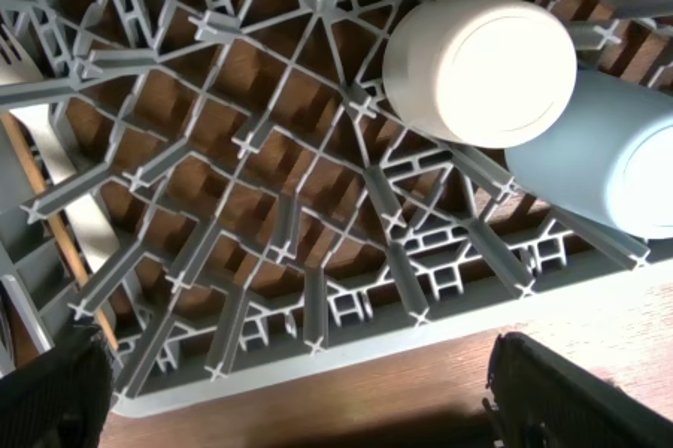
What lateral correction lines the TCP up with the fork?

17.2 centimetres left

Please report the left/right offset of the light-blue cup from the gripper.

13.5 centimetres right

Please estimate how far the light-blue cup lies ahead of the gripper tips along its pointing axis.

11.1 centimetres

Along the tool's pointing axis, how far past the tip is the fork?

21.0 centimetres

